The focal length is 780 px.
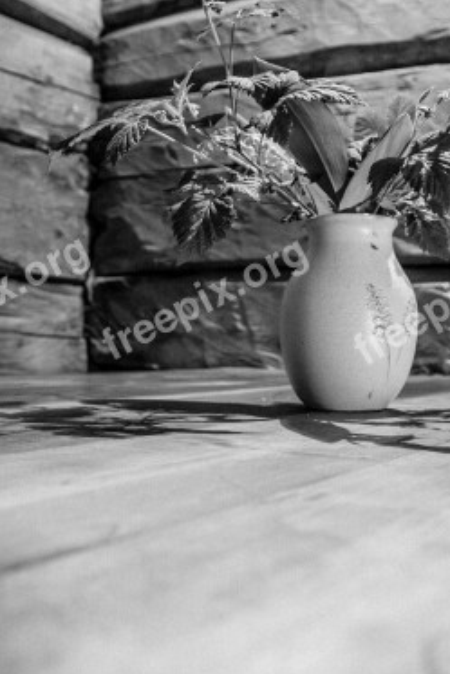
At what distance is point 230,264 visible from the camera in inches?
86.9

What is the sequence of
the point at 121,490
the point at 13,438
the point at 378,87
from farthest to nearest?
the point at 378,87 → the point at 13,438 → the point at 121,490

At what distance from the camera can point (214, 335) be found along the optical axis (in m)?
2.22

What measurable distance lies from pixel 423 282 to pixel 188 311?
26.4 inches

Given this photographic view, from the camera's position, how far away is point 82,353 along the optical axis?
2365mm

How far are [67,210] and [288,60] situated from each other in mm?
763

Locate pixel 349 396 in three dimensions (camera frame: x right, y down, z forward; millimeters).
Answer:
(149, 71, 924)

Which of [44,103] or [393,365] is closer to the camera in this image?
[393,365]

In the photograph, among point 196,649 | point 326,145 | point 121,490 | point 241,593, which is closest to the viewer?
point 196,649

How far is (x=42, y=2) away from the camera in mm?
2243

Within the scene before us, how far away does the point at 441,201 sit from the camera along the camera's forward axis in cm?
75

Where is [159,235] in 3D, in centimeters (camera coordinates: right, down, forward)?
(-19, -29, 229)

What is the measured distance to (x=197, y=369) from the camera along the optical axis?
7.16ft

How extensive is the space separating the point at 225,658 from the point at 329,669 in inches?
1.3

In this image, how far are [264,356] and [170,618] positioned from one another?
1.89m

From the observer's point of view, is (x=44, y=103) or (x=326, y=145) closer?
(x=326, y=145)

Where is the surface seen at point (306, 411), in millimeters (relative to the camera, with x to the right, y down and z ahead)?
(101, 92, 965)

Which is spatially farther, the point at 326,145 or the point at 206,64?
the point at 206,64

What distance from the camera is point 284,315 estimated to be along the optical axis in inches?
37.9

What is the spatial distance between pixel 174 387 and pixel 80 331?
106 cm

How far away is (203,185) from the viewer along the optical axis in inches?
36.2

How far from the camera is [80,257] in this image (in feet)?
7.73

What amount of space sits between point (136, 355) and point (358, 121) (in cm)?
147
